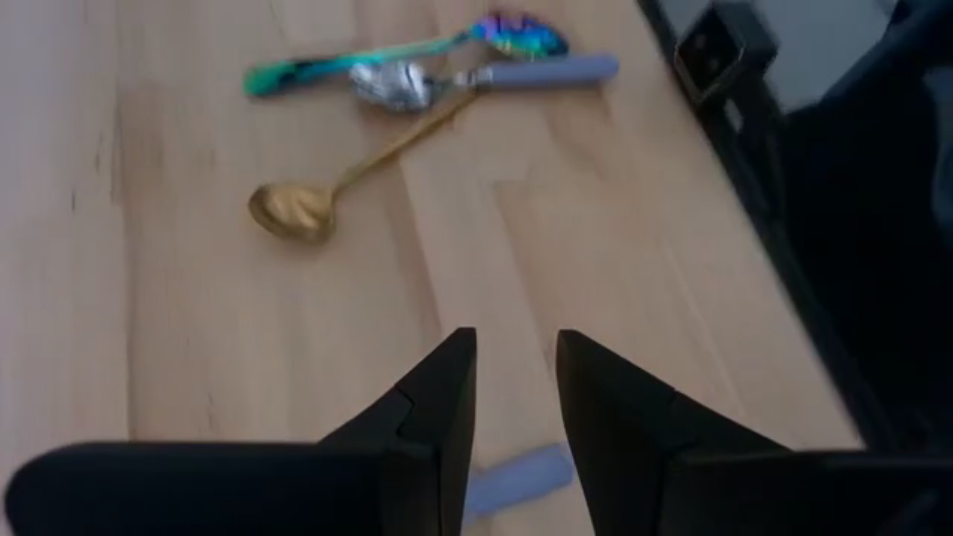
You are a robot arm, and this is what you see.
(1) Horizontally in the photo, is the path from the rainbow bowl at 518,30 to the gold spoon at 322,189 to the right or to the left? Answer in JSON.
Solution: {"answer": "left"}
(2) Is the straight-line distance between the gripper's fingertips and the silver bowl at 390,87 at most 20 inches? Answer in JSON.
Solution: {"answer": true}
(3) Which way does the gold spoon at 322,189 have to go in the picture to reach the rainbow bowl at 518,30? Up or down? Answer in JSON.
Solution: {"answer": "up"}
